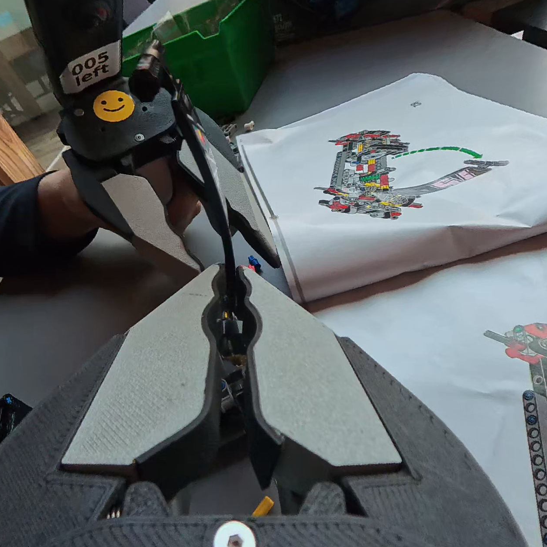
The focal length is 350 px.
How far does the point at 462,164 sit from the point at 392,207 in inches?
2.42

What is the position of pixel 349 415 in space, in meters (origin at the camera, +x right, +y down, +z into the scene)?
(0.016, 0.030, 0.074)

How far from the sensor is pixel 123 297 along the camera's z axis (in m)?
0.28

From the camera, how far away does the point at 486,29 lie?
1.409 ft

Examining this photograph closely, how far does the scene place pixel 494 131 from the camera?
289 millimetres

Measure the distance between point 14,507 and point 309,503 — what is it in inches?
1.91

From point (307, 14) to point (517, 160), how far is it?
464 mm

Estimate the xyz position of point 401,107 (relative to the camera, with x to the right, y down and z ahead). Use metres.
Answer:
(0.114, -0.150, 0.357)

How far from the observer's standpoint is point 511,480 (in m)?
0.14

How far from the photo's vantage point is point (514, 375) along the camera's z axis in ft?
0.53

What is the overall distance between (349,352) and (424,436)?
2.6 centimetres

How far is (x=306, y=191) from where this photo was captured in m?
0.29

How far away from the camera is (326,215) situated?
259 mm

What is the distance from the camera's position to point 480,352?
172 mm

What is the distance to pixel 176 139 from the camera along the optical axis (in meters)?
0.23

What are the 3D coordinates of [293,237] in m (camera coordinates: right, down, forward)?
(0.010, -0.020, 0.222)
